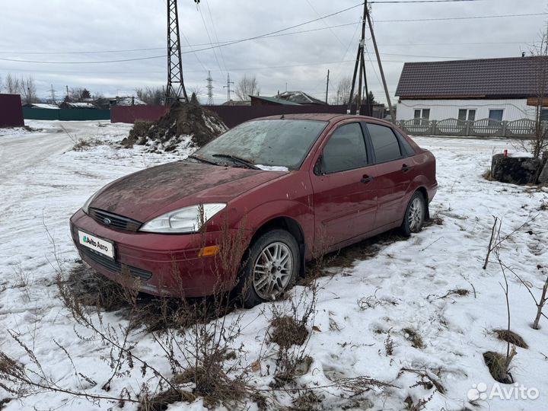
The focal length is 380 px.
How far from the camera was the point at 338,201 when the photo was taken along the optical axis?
11.5 feet

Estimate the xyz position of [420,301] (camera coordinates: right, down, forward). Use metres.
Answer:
(1.20, 0.78, 3.08)

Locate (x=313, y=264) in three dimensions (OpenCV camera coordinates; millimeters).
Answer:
(400, 602, 3850)

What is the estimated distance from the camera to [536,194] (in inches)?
277

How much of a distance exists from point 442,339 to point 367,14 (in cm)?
2080

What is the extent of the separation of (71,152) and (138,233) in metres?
13.2

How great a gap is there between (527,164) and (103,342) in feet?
28.7

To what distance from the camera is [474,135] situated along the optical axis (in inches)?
972

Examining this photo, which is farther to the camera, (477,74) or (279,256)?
(477,74)

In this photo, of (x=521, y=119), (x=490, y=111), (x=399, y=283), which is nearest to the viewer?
(x=399, y=283)

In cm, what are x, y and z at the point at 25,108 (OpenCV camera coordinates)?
(-3569, -1394, 5419)

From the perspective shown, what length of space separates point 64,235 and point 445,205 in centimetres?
572

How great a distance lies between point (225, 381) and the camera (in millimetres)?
2029

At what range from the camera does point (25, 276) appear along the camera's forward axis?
3.40 m

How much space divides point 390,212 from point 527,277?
1.43 meters

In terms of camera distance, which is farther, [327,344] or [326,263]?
[326,263]

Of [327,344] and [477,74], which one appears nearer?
[327,344]

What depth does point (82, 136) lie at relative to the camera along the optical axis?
72.3 ft

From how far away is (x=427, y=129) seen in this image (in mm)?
25812

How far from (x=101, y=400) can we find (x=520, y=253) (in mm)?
4292

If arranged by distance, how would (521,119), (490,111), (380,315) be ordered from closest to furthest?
(380,315) → (521,119) → (490,111)

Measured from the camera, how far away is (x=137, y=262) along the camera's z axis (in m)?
2.57

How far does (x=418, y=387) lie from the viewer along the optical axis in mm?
2127
